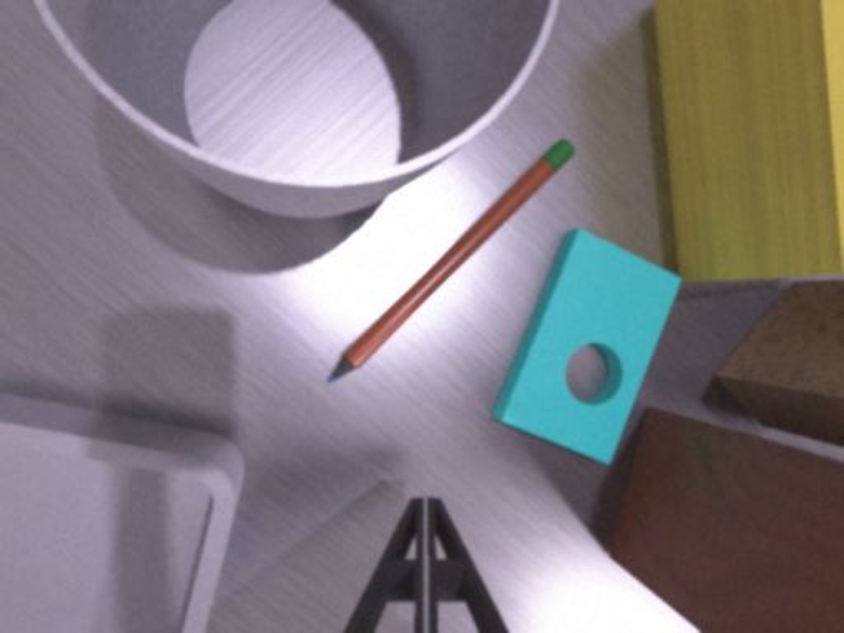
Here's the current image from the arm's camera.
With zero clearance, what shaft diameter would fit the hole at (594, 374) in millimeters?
21 mm
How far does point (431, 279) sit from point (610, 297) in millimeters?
63 mm
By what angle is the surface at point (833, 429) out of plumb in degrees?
0 deg
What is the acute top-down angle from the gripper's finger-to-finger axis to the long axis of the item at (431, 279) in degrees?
44 deg
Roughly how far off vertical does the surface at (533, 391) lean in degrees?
90 deg
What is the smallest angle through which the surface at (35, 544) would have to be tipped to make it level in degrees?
0 deg
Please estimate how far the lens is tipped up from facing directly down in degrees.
12 deg
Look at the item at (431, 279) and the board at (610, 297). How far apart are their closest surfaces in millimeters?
18 mm
